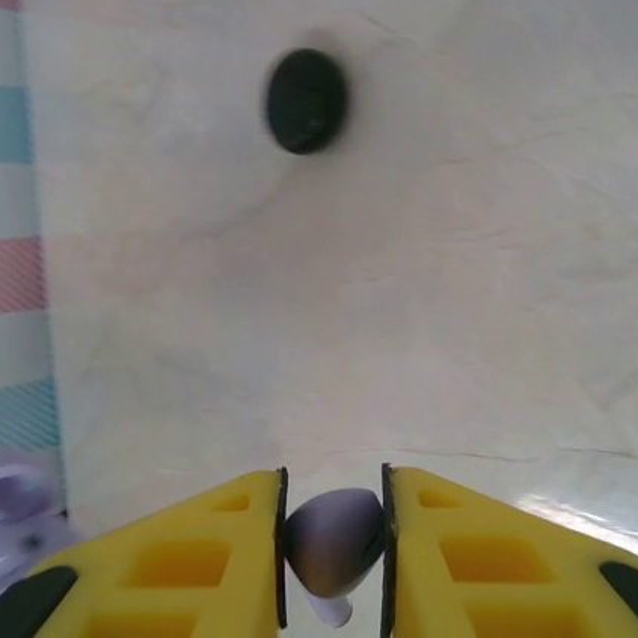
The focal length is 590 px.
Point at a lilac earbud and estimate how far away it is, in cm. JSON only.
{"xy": [334, 540], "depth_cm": 8.4}
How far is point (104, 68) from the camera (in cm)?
48.1
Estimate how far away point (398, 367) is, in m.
0.272
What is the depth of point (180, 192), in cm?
40.7
